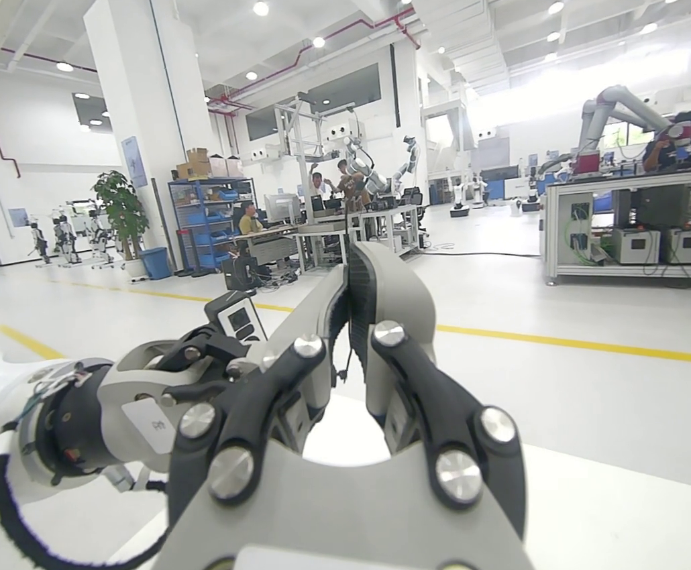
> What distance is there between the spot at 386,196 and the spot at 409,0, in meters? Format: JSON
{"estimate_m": 3.676}
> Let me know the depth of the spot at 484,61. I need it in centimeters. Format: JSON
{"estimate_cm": 583.8}
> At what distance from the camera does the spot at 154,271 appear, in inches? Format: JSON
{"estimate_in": 197.1}
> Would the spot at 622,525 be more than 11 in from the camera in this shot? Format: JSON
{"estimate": true}
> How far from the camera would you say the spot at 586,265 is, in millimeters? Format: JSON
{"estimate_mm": 2580}
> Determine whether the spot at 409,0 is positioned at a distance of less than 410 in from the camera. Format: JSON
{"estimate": true}
